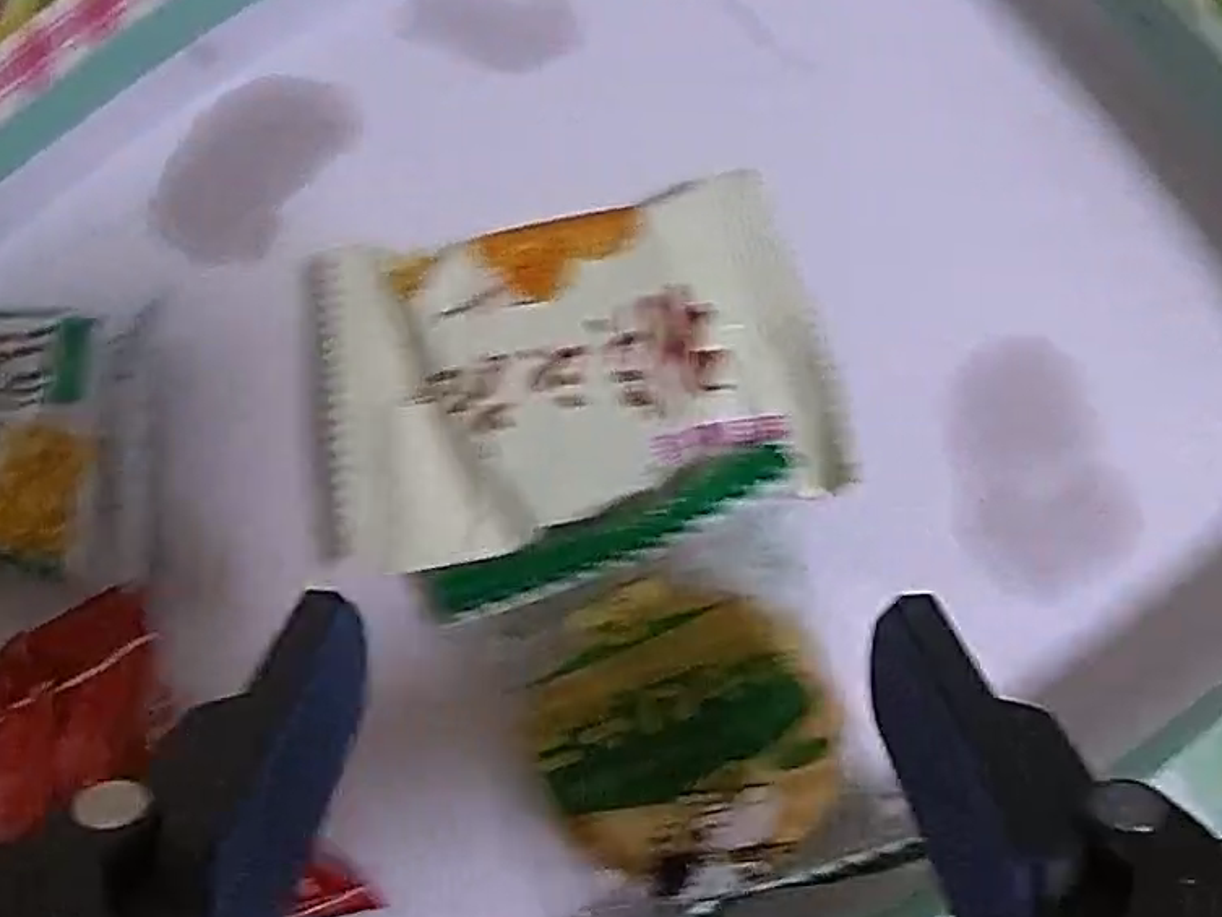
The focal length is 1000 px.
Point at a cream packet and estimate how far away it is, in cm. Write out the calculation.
Location: (575, 370)
Edges: (534, 223), (596, 520)
Size in the image = sqrt((596 - 534)^2 + (520 - 223)^2) = 303 px
Real size ≈ 5.2 cm
Distance = focal length * real size / size in the image = 1000 * 5.2 / 303 = 17.2 cm
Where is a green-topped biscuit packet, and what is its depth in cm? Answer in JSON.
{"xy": [674, 713], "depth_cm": 14.3}
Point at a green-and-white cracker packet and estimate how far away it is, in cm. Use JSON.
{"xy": [25, 434], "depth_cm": 17.3}
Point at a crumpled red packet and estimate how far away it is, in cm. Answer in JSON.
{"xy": [25, 713], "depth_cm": 13.8}
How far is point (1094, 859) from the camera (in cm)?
6.7
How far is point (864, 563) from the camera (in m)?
0.165
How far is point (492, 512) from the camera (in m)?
0.165
